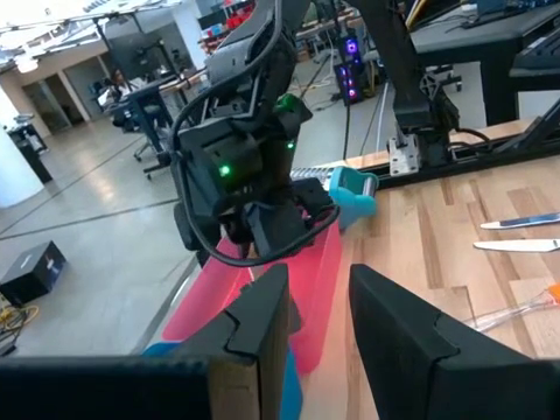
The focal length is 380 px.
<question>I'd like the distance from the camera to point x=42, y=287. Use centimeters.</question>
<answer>That's 279.6cm.</answer>
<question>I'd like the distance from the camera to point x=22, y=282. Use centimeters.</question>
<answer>That's 275.1cm.</answer>
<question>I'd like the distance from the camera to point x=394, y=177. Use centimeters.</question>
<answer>That's 68.1cm.</answer>
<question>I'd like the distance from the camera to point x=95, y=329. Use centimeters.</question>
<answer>That's 220.6cm.</answer>
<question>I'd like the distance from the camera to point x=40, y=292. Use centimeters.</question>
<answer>That's 280.1cm.</answer>
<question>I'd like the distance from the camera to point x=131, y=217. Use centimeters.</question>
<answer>That's 356.7cm.</answer>
